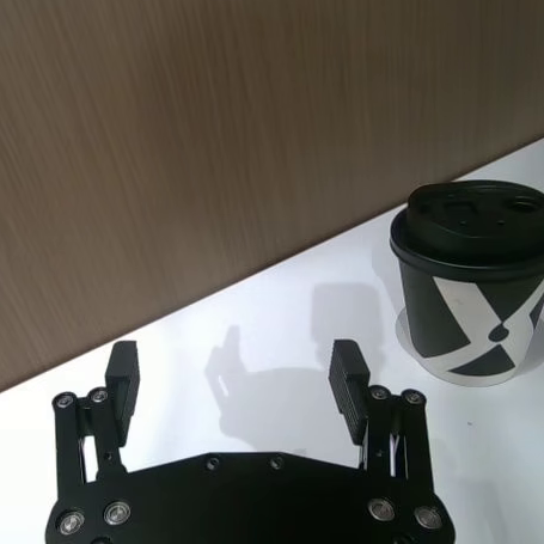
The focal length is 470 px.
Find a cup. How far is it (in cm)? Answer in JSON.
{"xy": [481, 281], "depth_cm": 22.6}
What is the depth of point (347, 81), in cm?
41.2
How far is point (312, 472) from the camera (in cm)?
11.9
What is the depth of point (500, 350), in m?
0.252
